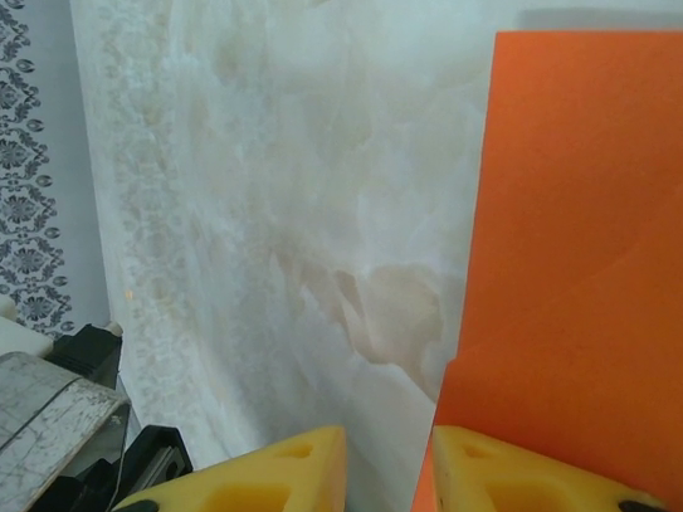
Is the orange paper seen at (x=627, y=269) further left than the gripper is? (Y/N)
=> N
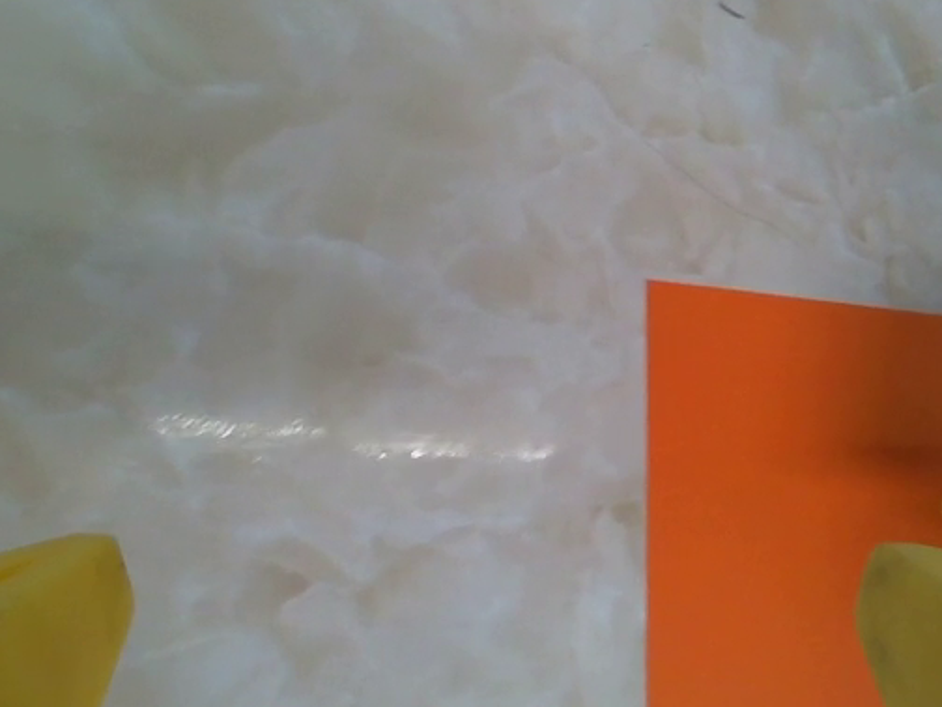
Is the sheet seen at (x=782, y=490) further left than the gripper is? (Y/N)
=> N
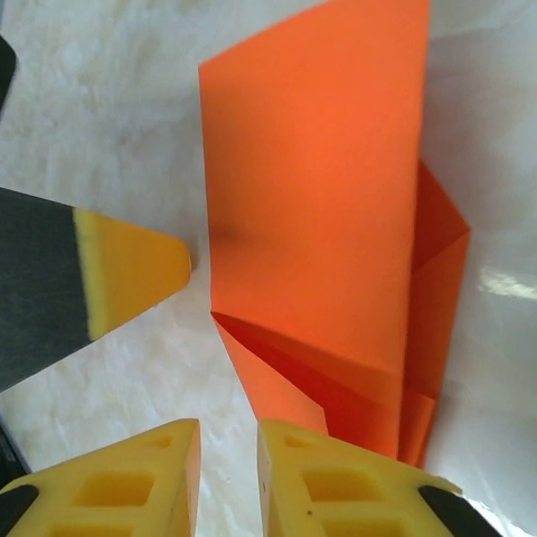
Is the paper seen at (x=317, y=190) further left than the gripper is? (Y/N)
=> N
